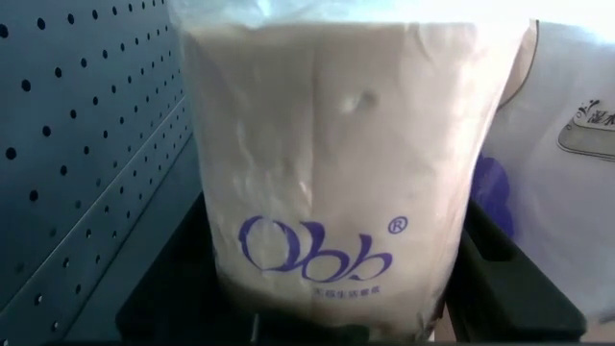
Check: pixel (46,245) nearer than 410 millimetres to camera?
yes
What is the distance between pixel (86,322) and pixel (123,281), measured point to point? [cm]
3.4 centimetres
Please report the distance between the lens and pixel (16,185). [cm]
16.9 centimetres
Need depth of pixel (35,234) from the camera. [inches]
7.0 inches
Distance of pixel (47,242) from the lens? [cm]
18.7 centimetres
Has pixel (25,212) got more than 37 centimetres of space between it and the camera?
no
